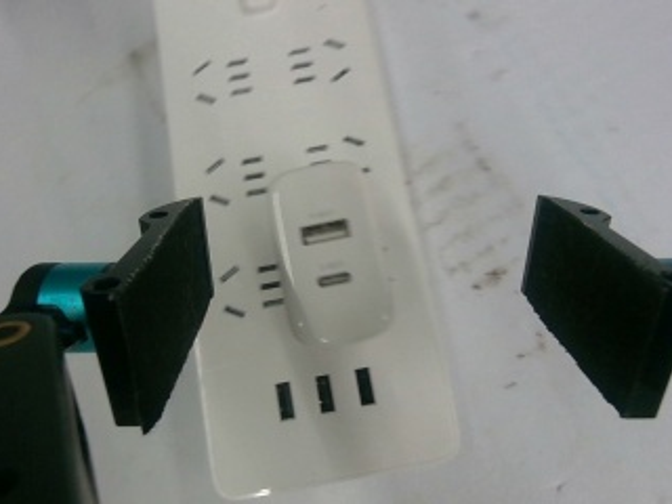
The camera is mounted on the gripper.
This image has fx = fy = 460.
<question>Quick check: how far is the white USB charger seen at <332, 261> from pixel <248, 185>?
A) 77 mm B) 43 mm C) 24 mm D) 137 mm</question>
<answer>B</answer>
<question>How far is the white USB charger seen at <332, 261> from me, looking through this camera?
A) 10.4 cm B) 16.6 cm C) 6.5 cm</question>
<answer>B</answer>
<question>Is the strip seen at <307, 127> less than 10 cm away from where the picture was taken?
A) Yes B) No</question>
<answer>B</answer>
